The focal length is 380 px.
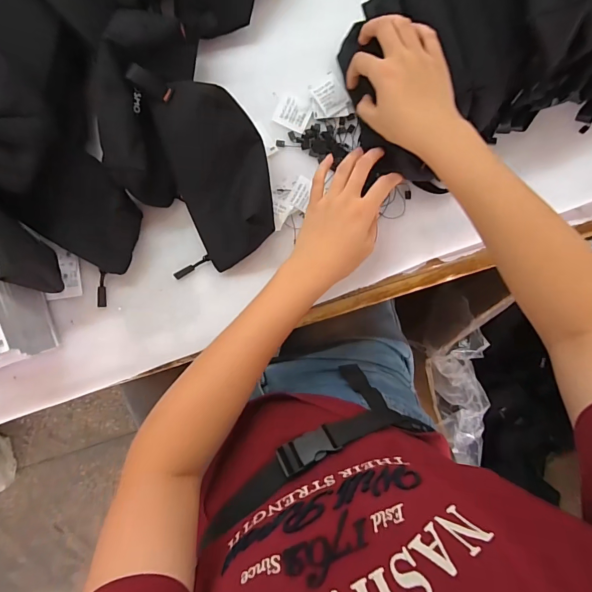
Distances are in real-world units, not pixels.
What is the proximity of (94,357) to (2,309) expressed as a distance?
106 mm

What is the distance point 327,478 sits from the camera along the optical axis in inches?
12.12

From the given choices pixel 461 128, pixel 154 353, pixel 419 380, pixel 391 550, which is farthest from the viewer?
pixel 419 380

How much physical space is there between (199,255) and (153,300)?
75 millimetres

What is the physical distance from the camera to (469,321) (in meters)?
0.626

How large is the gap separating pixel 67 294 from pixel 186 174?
0.196 meters

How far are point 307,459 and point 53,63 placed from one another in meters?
0.446

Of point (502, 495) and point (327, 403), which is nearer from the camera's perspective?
point (502, 495)

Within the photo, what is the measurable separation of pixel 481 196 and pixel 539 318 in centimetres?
12.0

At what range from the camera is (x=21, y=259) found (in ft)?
1.192

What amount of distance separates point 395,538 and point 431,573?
0.027m

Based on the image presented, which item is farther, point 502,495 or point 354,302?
point 354,302

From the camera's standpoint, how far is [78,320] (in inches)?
17.14

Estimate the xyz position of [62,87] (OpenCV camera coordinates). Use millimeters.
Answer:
(-232, -209, 378)

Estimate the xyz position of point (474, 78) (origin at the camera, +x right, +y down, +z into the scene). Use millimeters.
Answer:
(181, -222, 376)

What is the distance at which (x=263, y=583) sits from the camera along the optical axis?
0.228 metres

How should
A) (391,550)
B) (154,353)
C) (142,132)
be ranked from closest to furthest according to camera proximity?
(391,550)
(142,132)
(154,353)

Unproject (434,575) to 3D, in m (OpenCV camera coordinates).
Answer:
(0.077, 0.155, 0.210)

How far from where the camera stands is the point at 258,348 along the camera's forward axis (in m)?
0.343

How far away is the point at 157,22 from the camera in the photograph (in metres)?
0.374

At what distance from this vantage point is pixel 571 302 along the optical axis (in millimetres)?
293

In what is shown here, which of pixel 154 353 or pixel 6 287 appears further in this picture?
pixel 154 353

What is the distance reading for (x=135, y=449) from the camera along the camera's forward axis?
0.316 metres
